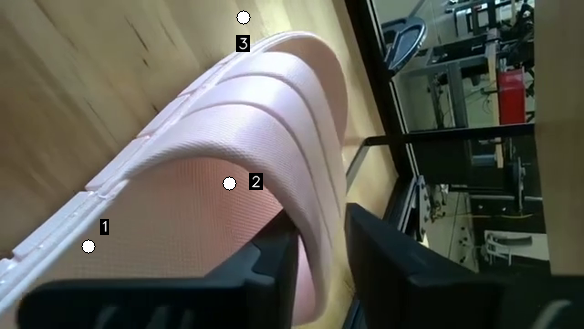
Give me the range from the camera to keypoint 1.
That's 10.6 cm.
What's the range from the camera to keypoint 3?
Close to 18.1 cm.
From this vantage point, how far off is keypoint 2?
Keypoint 2 sits about 15.3 cm away.
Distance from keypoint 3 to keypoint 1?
Roughly 14.8 cm in a straight line.
